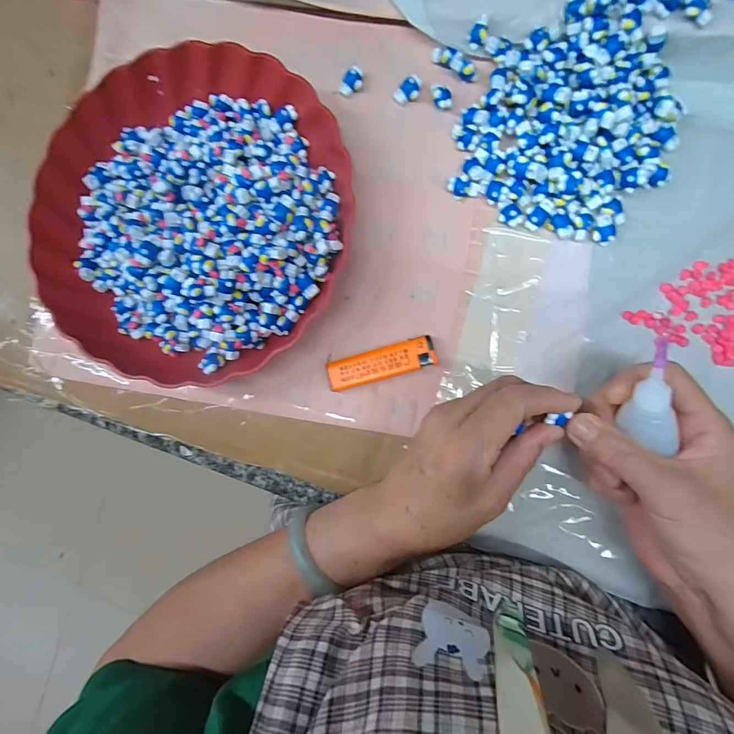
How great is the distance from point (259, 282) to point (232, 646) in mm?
238

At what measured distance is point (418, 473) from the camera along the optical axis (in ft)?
0.763

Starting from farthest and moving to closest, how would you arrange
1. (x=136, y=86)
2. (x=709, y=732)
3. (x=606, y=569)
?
(x=136, y=86), (x=606, y=569), (x=709, y=732)

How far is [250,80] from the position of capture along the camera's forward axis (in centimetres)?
30.7

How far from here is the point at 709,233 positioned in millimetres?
280

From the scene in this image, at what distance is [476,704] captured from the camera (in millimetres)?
161

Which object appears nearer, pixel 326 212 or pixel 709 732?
pixel 709 732

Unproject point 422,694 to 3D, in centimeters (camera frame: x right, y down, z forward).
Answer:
(2.3, 13.2, 16.6)

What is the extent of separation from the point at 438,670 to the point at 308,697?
58 millimetres

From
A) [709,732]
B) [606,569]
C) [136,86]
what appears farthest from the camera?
[136,86]

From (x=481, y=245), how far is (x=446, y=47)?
0.148 m

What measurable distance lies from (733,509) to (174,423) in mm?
368

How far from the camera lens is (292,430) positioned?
0.315 metres

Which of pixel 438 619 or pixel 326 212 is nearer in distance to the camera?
pixel 438 619

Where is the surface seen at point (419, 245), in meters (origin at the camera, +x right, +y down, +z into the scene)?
(0.040, -0.093, 0.316)

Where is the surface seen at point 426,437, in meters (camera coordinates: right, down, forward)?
(0.033, 0.039, 0.230)

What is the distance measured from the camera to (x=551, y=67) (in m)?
0.285

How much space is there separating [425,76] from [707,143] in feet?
0.660

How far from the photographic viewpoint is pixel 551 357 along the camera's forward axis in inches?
11.45

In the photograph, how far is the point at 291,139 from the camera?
31.7 cm

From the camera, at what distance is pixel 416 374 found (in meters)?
0.308

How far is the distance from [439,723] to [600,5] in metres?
0.405

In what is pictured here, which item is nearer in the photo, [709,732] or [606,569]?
[709,732]
